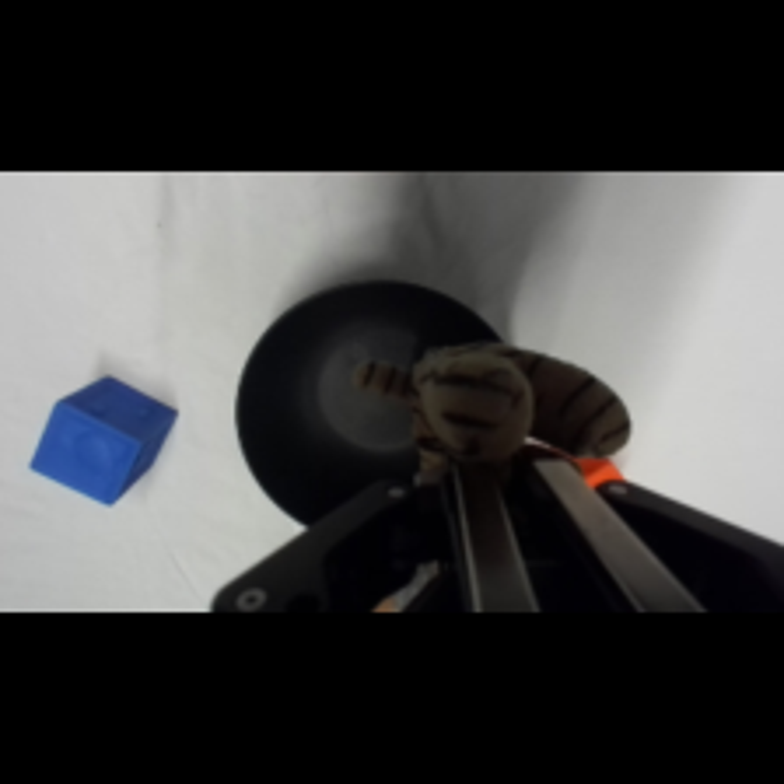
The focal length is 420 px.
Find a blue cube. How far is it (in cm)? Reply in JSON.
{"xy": [103, 439], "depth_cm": 26.2}
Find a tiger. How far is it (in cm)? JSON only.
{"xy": [460, 425], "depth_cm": 12.2}
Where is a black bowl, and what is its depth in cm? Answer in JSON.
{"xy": [313, 442], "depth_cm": 30.6}
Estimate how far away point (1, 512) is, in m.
0.337
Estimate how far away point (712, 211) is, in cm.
27.7
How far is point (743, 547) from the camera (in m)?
0.089
